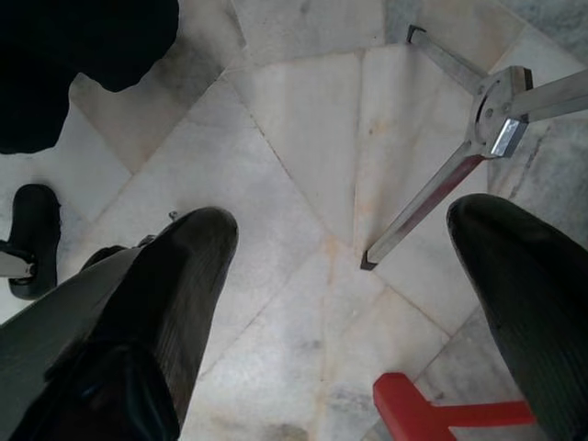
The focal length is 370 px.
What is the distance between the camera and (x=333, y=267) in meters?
0.671

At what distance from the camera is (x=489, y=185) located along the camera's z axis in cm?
68.0

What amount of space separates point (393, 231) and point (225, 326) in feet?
1.124

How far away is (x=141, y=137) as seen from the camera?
619mm

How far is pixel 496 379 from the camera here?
2.370ft

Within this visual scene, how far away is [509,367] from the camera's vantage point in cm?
8.0

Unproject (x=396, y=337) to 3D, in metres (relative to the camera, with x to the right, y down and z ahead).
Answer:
(0.190, 0.230, 0.696)

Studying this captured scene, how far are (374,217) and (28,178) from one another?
586mm

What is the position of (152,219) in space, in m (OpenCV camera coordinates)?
(-0.243, 0.007, 0.636)

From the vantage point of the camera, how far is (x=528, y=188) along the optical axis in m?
0.687

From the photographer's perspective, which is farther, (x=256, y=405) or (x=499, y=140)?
(x=256, y=405)

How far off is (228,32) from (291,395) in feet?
2.134

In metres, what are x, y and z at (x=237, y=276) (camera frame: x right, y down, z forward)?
(-0.102, 0.108, 0.660)

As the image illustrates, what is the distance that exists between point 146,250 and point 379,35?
66.0cm

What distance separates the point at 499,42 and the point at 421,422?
25.51 inches

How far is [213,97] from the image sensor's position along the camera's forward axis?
24.49 inches

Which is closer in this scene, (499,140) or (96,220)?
(499,140)

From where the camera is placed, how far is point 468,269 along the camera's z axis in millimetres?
95

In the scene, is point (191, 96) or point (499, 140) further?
point (191, 96)

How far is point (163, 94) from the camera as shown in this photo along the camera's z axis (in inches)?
24.22
